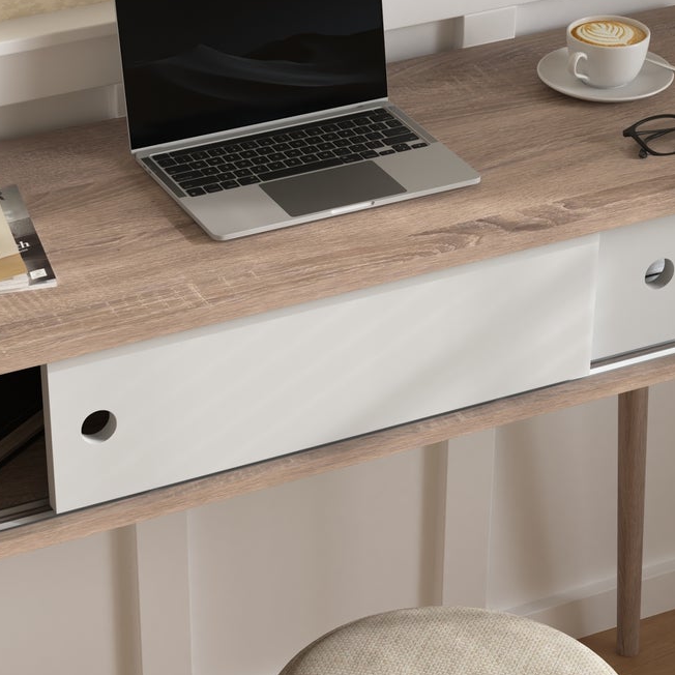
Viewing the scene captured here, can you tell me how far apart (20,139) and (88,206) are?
17 cm

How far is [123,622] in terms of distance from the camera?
2091 millimetres

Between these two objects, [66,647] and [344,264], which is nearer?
[344,264]

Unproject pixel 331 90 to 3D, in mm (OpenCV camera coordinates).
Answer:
(-5, -227, 1788)

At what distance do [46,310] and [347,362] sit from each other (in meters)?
0.26

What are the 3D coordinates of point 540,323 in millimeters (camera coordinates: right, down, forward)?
(177, -12, 1669)

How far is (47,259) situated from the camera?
1.57 meters

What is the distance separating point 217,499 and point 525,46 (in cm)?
61

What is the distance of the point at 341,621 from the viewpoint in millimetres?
2217

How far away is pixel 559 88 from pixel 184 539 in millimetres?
622

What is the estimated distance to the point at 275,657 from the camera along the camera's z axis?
2203 mm

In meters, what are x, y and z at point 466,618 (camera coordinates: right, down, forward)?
(0.12, 0.26, 1.76)

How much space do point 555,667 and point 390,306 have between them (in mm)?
365

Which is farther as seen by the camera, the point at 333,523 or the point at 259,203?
the point at 333,523

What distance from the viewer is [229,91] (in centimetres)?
175

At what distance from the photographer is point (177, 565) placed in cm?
206

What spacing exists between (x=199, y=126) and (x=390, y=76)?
234 mm

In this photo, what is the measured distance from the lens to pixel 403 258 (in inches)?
62.0

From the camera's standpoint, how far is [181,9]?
171cm

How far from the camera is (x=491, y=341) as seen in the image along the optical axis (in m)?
1.65

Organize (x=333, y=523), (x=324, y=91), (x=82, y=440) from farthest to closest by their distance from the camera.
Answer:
(x=333, y=523) > (x=324, y=91) > (x=82, y=440)

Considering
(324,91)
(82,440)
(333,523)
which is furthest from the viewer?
(333,523)

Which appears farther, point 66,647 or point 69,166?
point 66,647
